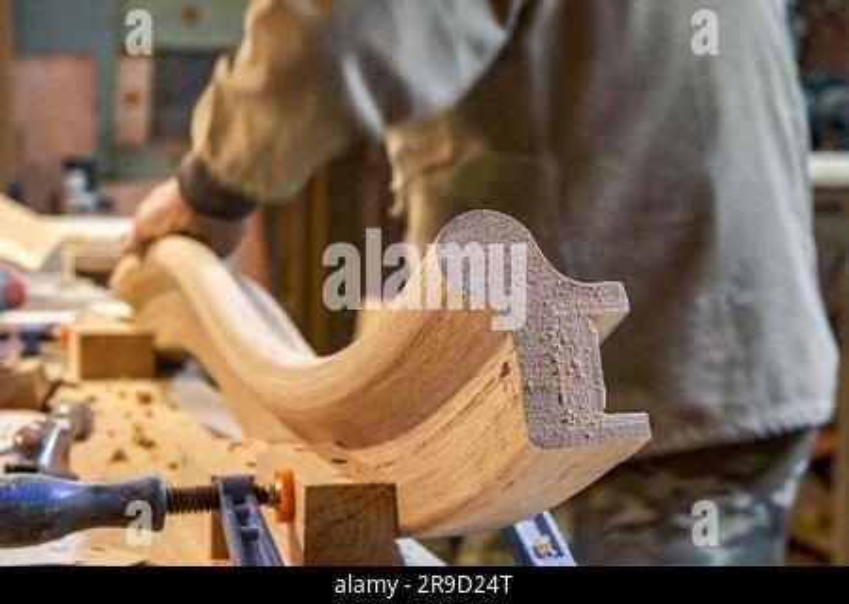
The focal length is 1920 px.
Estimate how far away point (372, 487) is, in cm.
138.9
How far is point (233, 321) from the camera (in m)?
1.909
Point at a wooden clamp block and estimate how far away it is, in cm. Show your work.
Pixel: (332, 510)
Opposite edges: (263, 453), (399, 563)
Size in pixels = √((399 − 263)² + (563 − 453)²) = 175 px
True size ≈ 12.6 cm
Depth = focal length × true size / size in pixels = 1920 × 12.6 / 175 = 138.2 cm
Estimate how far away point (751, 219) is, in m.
1.999
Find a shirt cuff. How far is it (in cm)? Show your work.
Pixel: (212, 193)
Opposite edges: (178, 170), (246, 216)
Size in pixels = √((246 − 178)² + (216 − 170)²) = 82 px
True size ≈ 8.4 cm
Depth = focal length × true size / size in pixels = 1920 × 8.4 / 82 = 196.7 cm
